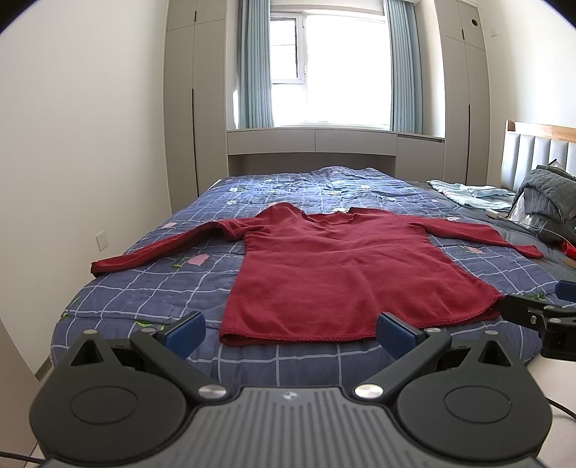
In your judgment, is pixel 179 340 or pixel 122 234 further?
pixel 122 234

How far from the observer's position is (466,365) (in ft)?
0.209

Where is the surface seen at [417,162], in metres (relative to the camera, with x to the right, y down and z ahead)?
(1.070, -0.735, 1.994)

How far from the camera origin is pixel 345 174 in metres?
1.415

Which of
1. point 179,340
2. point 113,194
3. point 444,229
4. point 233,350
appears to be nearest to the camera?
point 179,340

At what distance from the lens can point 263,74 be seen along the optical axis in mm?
2102

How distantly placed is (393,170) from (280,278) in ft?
6.489

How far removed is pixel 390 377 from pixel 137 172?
194.7cm

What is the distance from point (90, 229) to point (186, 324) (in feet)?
4.743

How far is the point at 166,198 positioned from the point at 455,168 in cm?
253.1

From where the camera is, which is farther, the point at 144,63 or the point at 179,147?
the point at 179,147

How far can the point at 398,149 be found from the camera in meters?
1.963

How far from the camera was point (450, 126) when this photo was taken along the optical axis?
184.1cm

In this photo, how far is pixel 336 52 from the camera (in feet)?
7.006

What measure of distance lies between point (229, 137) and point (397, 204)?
5.180ft

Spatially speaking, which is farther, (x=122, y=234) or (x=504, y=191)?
(x=122, y=234)

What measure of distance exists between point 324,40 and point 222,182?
2.019 metres

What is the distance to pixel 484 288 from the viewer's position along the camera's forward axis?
12.75 inches

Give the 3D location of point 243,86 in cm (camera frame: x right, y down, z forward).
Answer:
(-44.5, -152.7, 213.2)

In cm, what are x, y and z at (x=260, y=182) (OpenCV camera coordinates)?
(-16.0, -34.6, 134.0)

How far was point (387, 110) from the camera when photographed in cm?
230.6

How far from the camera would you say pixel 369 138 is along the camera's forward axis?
6.370ft

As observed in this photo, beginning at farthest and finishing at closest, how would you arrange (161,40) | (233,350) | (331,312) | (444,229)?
1. (161,40)
2. (444,229)
3. (331,312)
4. (233,350)
